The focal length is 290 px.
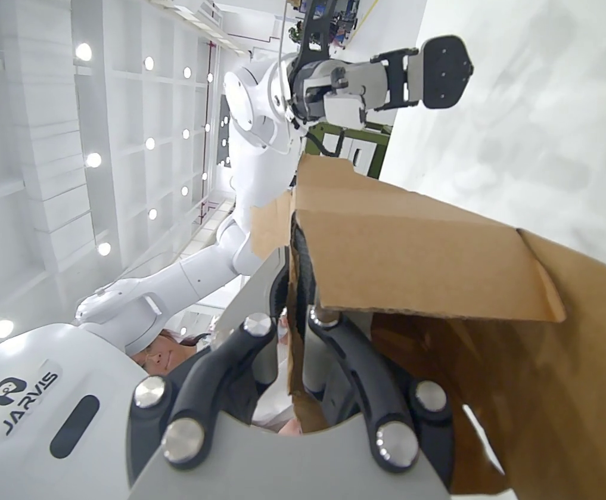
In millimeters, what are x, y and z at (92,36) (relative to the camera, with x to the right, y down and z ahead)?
(-2940, -2971, 3598)

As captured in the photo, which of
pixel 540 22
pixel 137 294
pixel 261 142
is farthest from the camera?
pixel 137 294

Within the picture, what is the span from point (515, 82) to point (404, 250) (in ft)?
0.963

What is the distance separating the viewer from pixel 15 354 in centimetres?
32.7

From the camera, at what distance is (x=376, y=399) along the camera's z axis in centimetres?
6.4

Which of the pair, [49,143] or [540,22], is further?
[49,143]

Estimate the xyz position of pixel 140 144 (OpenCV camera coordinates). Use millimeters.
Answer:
(-2922, -1913, 4940)

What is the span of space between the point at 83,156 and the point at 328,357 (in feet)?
17.687

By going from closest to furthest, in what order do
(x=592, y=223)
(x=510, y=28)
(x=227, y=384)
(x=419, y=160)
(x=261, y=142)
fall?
(x=227, y=384) < (x=592, y=223) < (x=510, y=28) < (x=261, y=142) < (x=419, y=160)

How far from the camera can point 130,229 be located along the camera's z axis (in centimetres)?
525.6

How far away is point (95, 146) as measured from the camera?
4.194 m

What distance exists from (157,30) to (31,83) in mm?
2388

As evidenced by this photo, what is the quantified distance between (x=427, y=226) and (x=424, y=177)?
0.376m

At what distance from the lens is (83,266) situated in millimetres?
4393

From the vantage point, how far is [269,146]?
1.254ft

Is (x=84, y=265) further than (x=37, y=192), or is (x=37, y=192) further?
(x=84, y=265)

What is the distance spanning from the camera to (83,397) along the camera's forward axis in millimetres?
317

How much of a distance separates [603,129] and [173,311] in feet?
2.036

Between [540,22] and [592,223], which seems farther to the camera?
[540,22]

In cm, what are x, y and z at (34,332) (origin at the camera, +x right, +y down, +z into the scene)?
(-38.2, 11.7, 38.4)

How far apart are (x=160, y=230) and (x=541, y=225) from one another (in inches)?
264.67

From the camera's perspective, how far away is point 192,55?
18.020 feet

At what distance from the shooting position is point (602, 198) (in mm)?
169
